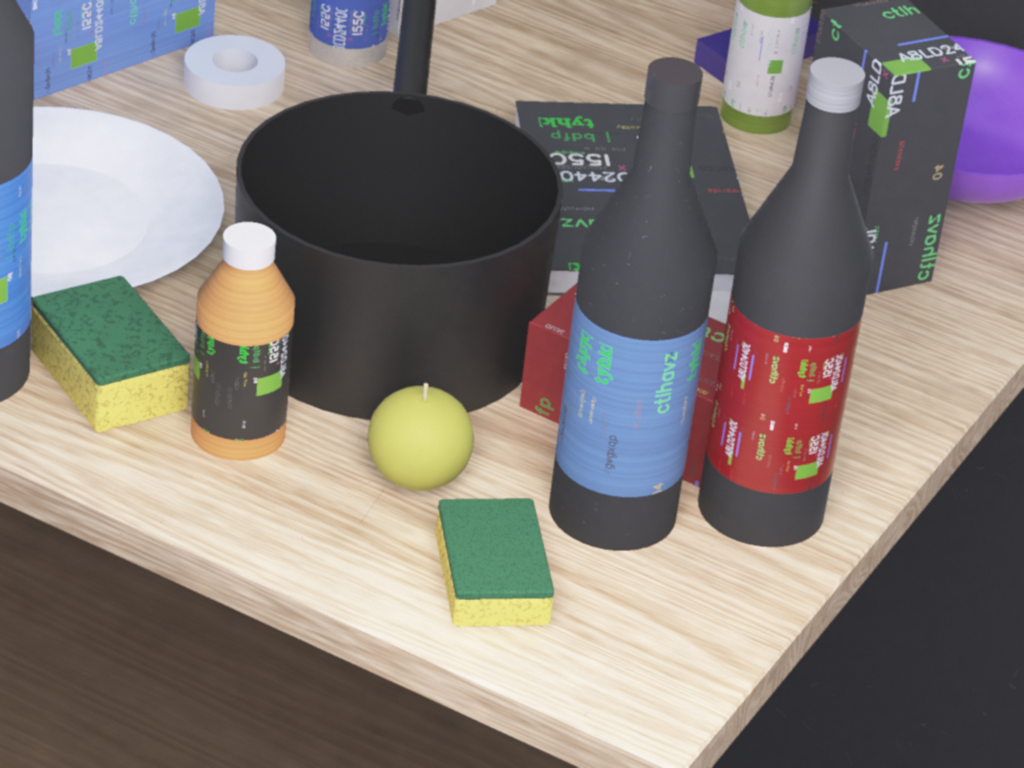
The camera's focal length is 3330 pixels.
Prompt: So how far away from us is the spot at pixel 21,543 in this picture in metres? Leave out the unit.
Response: 3.20

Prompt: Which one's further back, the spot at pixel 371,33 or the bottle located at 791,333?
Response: spot at pixel 371,33

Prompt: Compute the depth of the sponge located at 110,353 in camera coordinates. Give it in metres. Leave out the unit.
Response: 1.98

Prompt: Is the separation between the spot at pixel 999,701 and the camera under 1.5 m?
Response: no

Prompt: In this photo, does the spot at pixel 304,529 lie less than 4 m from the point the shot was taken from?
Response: yes

